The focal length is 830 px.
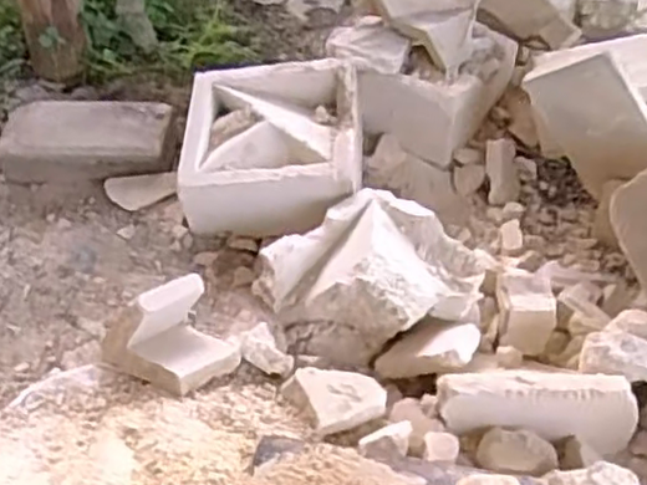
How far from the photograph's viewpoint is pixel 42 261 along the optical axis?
0.961 meters

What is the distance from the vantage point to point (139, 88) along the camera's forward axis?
1.198 meters

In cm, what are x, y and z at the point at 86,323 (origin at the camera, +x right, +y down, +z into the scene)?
(-25.5, 8.8, 88.0)

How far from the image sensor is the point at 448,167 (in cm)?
106.7

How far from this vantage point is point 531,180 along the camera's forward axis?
1067 mm

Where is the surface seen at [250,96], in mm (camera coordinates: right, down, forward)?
(-90, -180, 1017)

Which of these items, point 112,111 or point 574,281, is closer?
point 574,281

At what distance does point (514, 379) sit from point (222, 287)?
1.142ft

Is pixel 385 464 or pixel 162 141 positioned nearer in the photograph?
pixel 385 464

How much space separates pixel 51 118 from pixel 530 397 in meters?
0.691

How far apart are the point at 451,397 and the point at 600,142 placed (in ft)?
1.233

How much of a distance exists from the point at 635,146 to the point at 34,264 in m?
0.695

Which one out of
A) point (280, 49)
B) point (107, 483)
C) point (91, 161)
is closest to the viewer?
point (107, 483)

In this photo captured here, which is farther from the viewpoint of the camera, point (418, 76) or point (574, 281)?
point (418, 76)

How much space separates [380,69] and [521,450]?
0.500 metres

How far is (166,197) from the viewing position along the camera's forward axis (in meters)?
1.006

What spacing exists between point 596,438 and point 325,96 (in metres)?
0.500

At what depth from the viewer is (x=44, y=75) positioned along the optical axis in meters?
1.202

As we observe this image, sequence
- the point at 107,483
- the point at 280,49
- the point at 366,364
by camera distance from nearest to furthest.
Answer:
the point at 107,483 → the point at 366,364 → the point at 280,49

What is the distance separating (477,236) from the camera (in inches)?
39.86

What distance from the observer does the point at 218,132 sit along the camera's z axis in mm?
995

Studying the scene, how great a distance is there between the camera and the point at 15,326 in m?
0.897

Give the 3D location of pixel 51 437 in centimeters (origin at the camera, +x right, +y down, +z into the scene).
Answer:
(-24.6, 17.6, 73.8)
